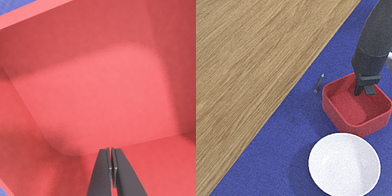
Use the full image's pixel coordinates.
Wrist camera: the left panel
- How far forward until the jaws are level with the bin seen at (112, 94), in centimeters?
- Roughly 8.2 centimeters.
